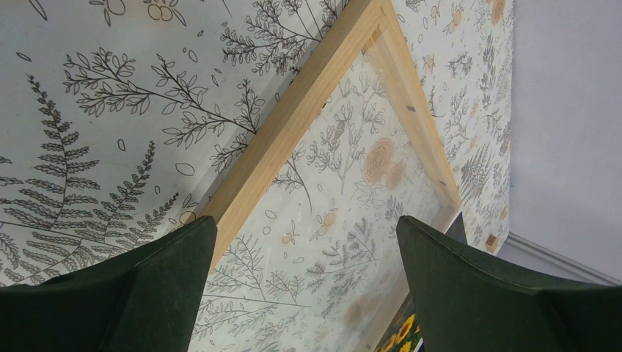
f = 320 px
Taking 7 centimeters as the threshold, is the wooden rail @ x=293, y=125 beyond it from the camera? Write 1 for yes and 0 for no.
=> 1
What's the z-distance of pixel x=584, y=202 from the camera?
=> 58.8 centimeters
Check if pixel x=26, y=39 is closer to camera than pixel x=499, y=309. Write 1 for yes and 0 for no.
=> 0
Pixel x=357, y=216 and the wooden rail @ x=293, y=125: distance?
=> 13.3 centimeters
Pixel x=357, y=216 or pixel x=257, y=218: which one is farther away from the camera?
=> Pixel x=357, y=216
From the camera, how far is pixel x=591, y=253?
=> 76.1 centimeters
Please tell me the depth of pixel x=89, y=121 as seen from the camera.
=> 11.4 centimeters
